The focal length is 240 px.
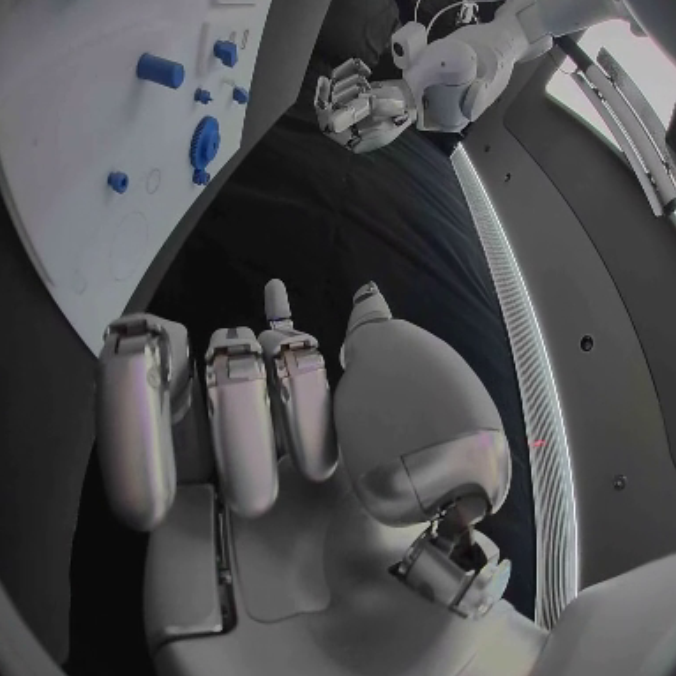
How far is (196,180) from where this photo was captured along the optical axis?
26.6 cm

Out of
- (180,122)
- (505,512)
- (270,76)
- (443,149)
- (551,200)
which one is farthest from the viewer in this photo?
(443,149)

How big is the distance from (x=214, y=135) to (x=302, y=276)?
579 millimetres

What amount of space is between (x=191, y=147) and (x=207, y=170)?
7.7 centimetres

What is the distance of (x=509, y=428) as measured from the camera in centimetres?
111.9

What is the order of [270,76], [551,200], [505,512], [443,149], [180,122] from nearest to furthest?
[180,122] < [270,76] < [505,512] < [551,200] < [443,149]

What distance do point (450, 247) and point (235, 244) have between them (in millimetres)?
1336

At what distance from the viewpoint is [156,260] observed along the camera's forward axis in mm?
269

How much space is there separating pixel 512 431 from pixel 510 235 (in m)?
1.20

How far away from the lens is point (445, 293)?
1.22m

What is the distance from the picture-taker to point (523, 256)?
1.39 meters

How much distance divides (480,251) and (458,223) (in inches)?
11.23

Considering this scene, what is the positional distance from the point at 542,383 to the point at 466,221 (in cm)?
126.6

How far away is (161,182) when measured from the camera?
0.19 m

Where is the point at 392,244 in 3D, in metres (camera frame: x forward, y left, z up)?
(1.131, -0.273, 0.371)

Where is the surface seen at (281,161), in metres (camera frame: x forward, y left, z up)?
(0.956, 0.265, 0.643)

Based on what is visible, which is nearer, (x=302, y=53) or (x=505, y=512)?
(x=302, y=53)

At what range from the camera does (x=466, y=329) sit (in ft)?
3.97

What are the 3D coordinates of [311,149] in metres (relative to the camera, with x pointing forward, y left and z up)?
(1.092, 0.144, 0.791)

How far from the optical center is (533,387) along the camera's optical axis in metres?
1.16

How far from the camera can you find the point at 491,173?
1778 millimetres

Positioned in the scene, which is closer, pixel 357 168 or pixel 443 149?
pixel 357 168

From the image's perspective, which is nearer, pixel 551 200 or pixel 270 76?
pixel 270 76
